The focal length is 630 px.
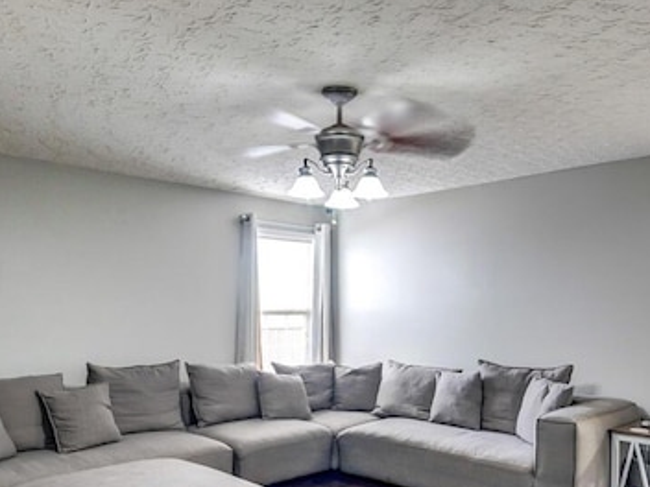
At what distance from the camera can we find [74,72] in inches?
119

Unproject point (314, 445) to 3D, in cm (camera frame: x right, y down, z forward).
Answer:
(-8, 160, 484)

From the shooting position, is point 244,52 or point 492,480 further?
point 492,480

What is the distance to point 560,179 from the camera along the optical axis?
4.96m

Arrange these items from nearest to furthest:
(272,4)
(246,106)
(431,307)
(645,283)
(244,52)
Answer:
(272,4), (244,52), (246,106), (645,283), (431,307)

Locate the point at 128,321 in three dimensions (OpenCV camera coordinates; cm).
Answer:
(-159, 64, 510)

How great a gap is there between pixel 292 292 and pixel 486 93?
11.8 ft

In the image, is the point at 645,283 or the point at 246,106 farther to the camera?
the point at 645,283

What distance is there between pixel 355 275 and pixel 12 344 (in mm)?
3282

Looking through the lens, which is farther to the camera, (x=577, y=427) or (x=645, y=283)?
(x=645, y=283)

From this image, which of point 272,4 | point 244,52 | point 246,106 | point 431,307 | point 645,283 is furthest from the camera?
point 431,307

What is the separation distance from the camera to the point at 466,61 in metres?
2.81

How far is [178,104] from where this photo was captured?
3456 mm

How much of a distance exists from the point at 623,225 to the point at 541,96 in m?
1.82

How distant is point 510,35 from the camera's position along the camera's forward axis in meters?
2.55

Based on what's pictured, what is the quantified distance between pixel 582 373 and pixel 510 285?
922mm

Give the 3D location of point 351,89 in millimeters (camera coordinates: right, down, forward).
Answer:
(131, -737, 3127)

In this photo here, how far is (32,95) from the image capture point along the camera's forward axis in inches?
131

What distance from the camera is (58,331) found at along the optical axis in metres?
4.70

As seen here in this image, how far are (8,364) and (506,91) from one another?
373 cm

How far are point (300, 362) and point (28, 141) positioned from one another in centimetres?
333

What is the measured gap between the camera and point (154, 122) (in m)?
3.79

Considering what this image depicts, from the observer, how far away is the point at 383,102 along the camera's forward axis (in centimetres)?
333
